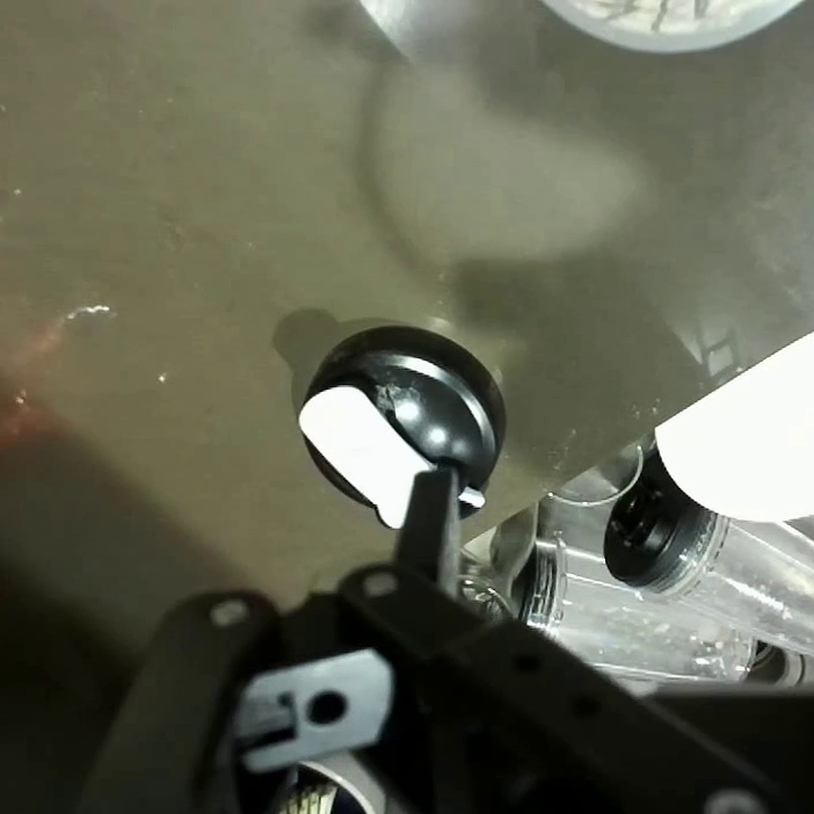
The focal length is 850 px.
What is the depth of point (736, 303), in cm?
36.9
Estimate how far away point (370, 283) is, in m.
0.381
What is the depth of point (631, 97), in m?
0.329
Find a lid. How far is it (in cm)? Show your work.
Location: (418, 399)
Edge pixels: (325, 360), (486, 485)
Apparent span = √((486 − 325)² + (485 − 360)²) = 204 px
Real span ≈ 9.4 cm
Distance from the camera = focal length × real span / apparent span = 850 × 9.4 / 204 = 39.2 cm
